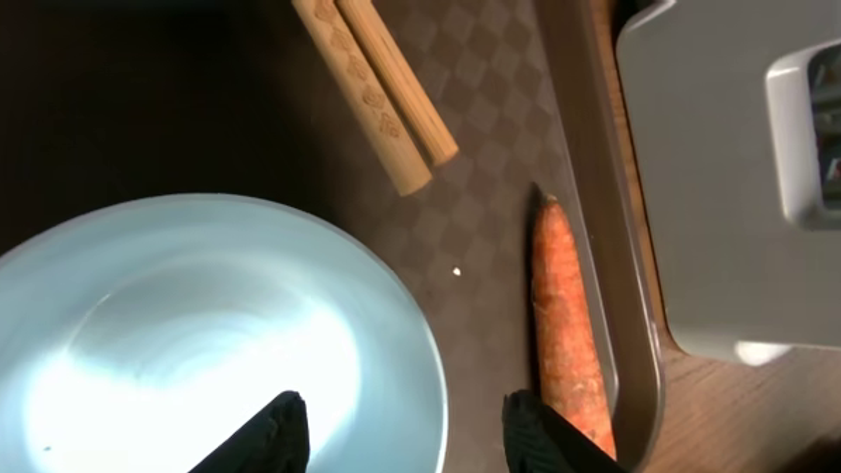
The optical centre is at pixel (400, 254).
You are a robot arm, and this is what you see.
### What are the camera-frame x, y, z coordinates of the carrot, in cm? The axes are x right, y down, z forward.
6.7, 5.0, 17.9

